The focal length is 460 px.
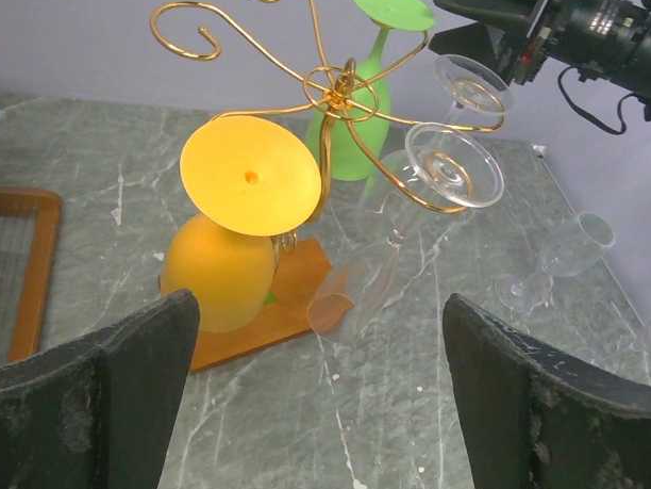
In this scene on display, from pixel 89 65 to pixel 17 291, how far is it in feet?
1.077

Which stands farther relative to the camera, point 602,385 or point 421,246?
point 421,246

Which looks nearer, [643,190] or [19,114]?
[19,114]

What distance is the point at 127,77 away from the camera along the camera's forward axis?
65.9 cm

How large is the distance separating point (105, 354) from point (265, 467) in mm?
431

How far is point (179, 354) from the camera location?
131 mm

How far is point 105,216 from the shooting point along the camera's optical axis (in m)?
0.571

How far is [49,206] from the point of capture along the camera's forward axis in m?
0.527

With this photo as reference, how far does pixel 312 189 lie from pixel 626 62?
0.897ft

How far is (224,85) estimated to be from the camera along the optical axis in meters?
0.711

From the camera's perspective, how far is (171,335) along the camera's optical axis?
125 mm

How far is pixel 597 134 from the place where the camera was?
0.908 metres

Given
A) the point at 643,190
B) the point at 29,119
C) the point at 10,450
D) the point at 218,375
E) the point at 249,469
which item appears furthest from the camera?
the point at 643,190

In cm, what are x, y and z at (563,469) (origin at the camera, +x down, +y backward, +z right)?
(3.4, -6.9, 3.6)

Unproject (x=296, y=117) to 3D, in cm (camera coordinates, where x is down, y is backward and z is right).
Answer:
(-21.7, -78.7, -4.9)

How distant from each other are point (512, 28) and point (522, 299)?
486 millimetres

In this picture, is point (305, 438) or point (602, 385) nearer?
point (602, 385)

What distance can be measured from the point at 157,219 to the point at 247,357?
8.38 inches

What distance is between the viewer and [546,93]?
2.890ft

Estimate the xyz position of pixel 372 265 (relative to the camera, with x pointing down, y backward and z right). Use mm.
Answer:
(17, -365, 38)

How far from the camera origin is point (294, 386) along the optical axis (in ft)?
1.728

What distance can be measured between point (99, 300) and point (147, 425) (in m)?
0.451

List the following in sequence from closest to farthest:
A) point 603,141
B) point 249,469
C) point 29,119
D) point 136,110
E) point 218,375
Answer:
point 249,469 → point 218,375 → point 29,119 → point 136,110 → point 603,141
